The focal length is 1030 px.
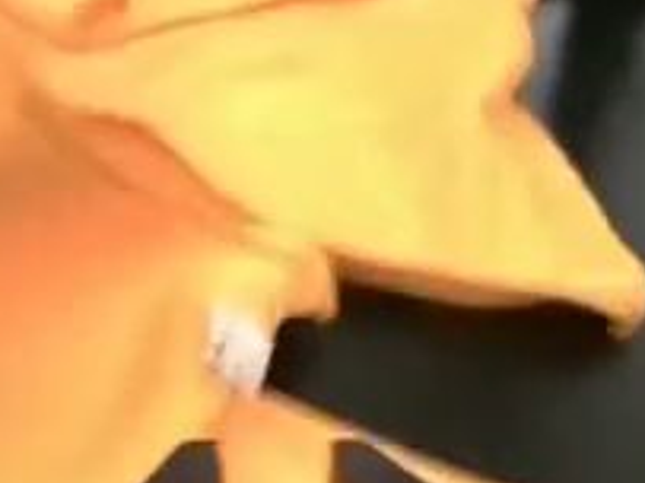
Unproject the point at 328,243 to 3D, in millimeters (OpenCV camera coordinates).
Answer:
(1, 1, 342)

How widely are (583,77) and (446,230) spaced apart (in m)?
0.17

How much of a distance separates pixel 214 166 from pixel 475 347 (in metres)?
0.11

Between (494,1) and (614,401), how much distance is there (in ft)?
0.65

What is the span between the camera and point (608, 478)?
0.996 ft

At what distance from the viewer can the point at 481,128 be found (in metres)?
0.40

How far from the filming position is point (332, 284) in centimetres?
34.1

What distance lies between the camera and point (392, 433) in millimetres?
303

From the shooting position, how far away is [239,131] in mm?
388

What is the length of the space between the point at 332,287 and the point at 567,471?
0.302ft

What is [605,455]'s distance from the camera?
12.21 inches

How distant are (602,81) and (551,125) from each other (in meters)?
0.05

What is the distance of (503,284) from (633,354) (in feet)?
0.16

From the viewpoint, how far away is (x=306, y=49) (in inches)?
17.80

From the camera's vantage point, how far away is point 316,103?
41.2 cm

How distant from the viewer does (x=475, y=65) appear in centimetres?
42.3

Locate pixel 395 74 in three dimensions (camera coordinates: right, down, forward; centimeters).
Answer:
(2.7, -6.6, 42.7)

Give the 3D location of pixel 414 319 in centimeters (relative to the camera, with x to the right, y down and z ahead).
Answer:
(2.9, 2.6, 34.4)
